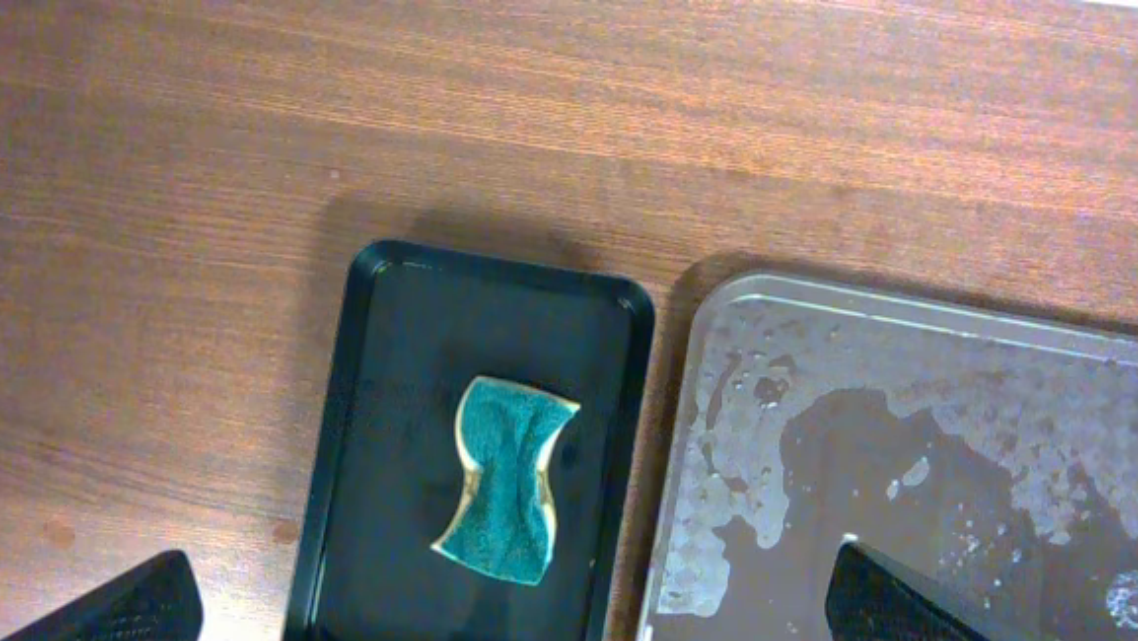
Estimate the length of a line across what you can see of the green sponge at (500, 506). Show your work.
Real size ≈ 12.0 cm
Edges: (487, 577), (523, 383)
Apparent size = sqrt((523 - 487)^2 + (577 - 383)^2) = 197 px
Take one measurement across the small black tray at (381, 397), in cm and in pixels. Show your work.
Real size ≈ 19.8 cm
Edges: (317, 458), (622, 508)
Apparent size = sqrt((622 - 317)^2 + (508 - 458)^2) = 309 px
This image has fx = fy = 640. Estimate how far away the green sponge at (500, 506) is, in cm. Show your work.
Distance from the camera = focal length * real size / apparent size = 640 * 12.0 / 197 = 39.0 cm
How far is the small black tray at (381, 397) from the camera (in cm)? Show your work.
Distance from the camera = focal length * real size / apparent size = 640 * 19.8 / 309 = 41.0 cm
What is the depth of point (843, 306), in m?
0.42
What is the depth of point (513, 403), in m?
0.40
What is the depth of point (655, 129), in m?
0.44
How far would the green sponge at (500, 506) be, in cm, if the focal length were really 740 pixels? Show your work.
Distance from the camera = focal length * real size / apparent size = 740 * 12.0 / 197 = 45.1 cm
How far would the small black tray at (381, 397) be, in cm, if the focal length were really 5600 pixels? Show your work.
Distance from the camera = focal length * real size / apparent size = 5600 * 19.8 / 309 = 358.8 cm
